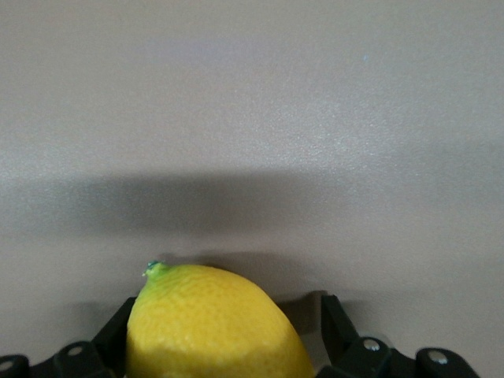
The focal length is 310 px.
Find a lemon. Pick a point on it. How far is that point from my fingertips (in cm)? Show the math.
Where the fingertips would meet: at (233, 301), depth ~ 16.4 cm
Lemon: at (201, 322), depth ~ 10.7 cm
Forward = object depth - fingertip depth = 10.7 - 16.4 = -5.7 cm
Right of the fingertips ~ -0.7 cm
Down from the fingertips ~ -1.3 cm
Distance = sqrt(forward**2 + right**2 + down**2) = sqrt((-5.7)**2 + (-0.7)**2 + (-1.3)**2) = 5.9 cm
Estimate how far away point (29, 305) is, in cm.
15.1
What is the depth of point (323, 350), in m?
0.148
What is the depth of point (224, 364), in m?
0.100
